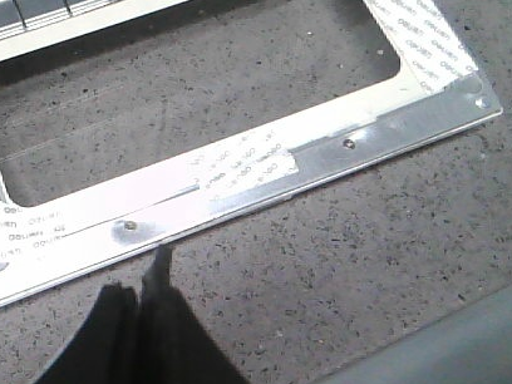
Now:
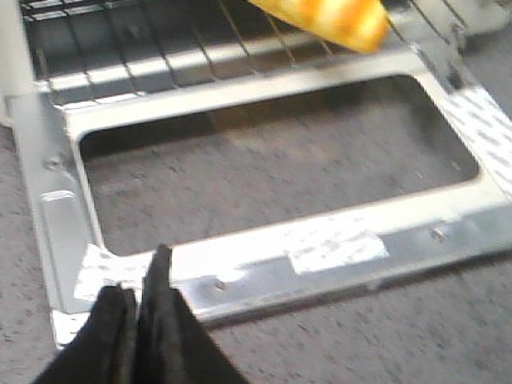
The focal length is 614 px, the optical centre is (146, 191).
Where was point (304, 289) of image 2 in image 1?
[215, 218]
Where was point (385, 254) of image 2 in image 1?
[296, 170]
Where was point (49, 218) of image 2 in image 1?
out of view
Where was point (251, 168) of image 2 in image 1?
[166, 81]
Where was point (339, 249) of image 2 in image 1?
[249, 171]
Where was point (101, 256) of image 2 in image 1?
[6, 211]
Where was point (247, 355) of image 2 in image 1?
hidden
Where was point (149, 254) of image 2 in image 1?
[56, 200]
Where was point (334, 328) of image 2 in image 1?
[250, 242]
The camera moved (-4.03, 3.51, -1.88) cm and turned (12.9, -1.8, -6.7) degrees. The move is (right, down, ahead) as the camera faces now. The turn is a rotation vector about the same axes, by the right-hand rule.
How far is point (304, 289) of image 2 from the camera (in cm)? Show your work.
Match in image 1: (215, 218)
Lens distortion: small
Without the rotation = (215, 218) rotated by (-12.9, 1.8, 6.7) degrees = (226, 370)
Disparity in y = 370 − 289 = 81 px
Pixels from centre = 370 − 191 = 179 px
Depth = (focal length × move down − pixels from centre × move ahead) ÷ disparity = (614 × 3.51 − 179 × (-1.88)) ÷ 81 = (2155.14 − (-336.52)) ÷ 81 = 2491.66 ÷ 81 = 30.8 cm
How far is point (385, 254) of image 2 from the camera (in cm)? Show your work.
Match in image 1: (296, 170)
Lens distortion: small
Without the rotation = (296, 170) rotated by (-12.9, 1.8, 6.7) degrees = (313, 329)
Disparity in y = 329 − 254 = 75 px
Pixels from centre = 329 − 191 = 138 px
Depth = (focal length × move down − pixels from centre × move ahead) ÷ disparity = (614 × 3.51 − 138 × (-1.88)) ÷ 75 = (2155.14 − (-259.44)) ÷ 75 = 2414.58 ÷ 75 = 32.2 cm
